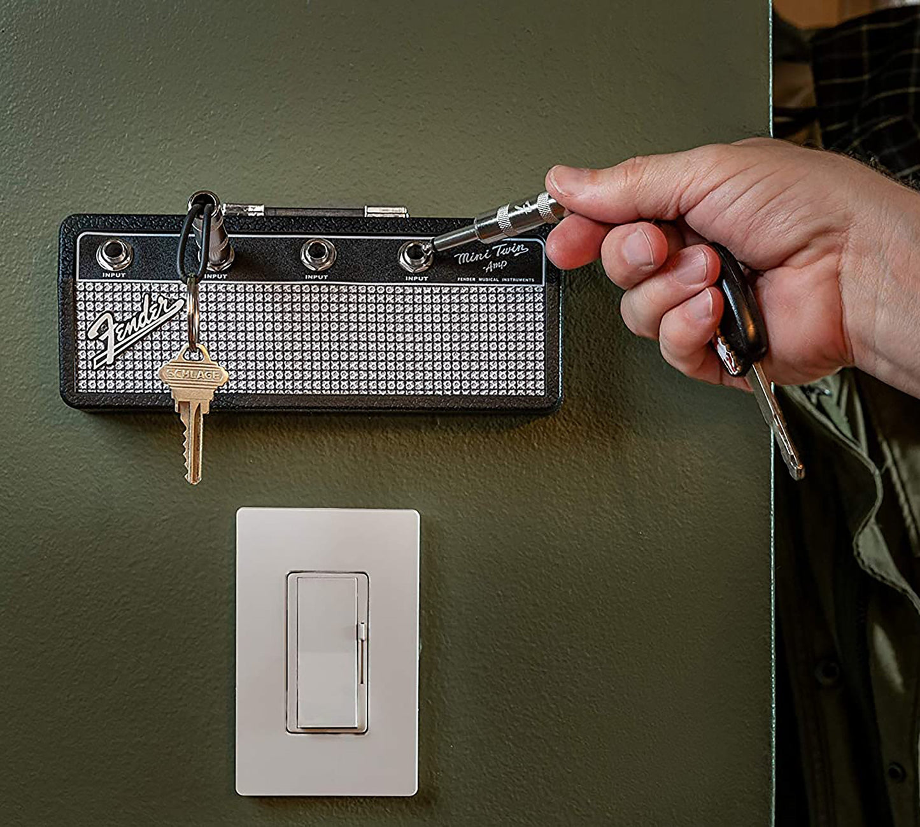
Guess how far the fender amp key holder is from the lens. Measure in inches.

Approximately 23.1 in

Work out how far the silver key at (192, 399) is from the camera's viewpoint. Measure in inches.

Approximately 21.2 in

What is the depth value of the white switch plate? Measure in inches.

Approximately 23.5 in

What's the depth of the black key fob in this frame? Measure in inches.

Approximately 22.1 in

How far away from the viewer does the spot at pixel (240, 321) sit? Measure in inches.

Approximately 23.0 in

